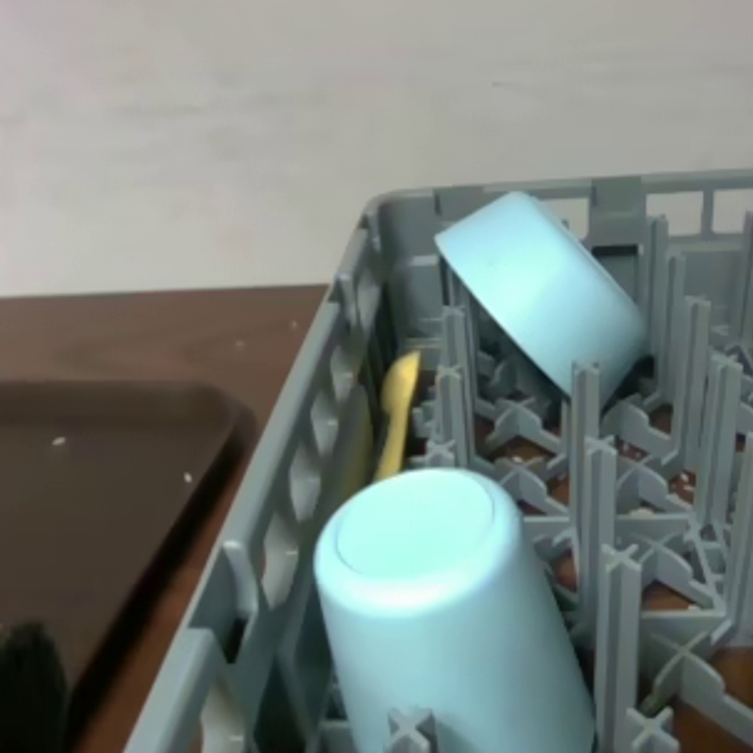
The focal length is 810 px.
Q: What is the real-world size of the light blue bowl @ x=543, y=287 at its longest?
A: 0.10 m
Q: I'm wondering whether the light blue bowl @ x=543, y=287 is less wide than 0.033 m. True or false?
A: False
